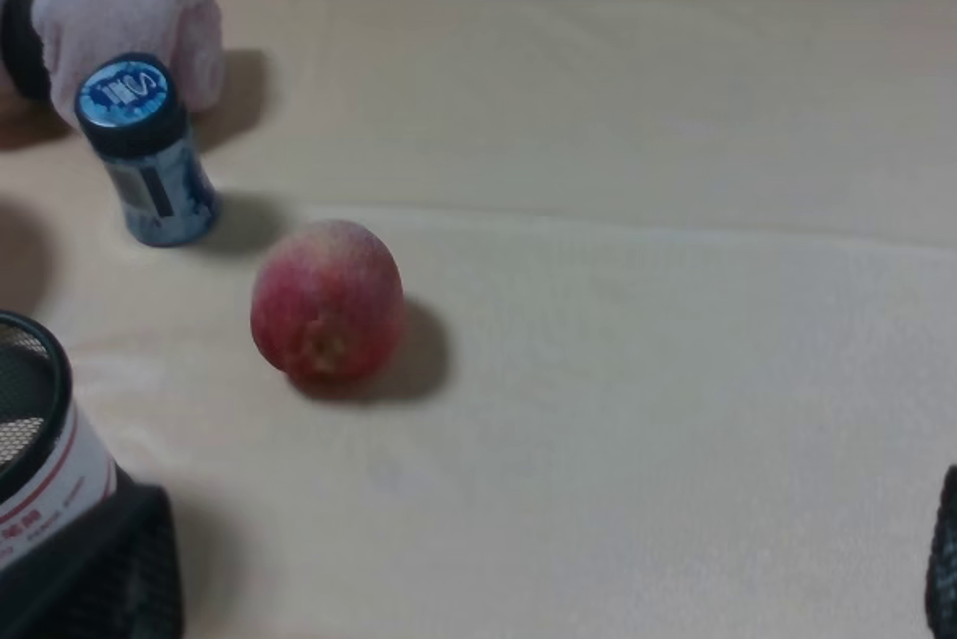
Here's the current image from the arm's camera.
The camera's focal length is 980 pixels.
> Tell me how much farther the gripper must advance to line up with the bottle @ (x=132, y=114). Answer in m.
Roughly 0.361 m.
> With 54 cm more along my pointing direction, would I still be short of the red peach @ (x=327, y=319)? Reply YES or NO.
NO.
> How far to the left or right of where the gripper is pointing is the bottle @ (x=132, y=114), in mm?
It comes to 182 mm to the left.
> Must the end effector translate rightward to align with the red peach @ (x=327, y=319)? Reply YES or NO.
NO.
